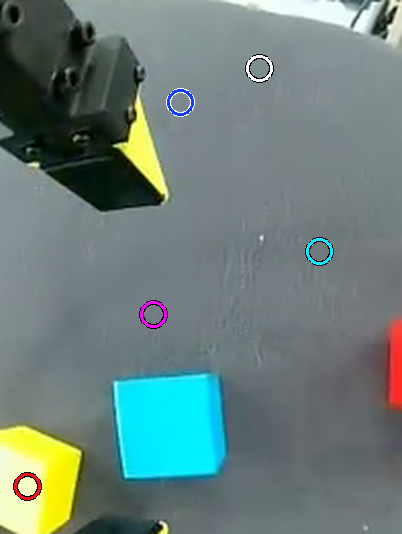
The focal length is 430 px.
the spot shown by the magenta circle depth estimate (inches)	6
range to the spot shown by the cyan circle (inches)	6
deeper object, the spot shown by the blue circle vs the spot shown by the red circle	spot shown by the blue circle
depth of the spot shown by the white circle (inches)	7
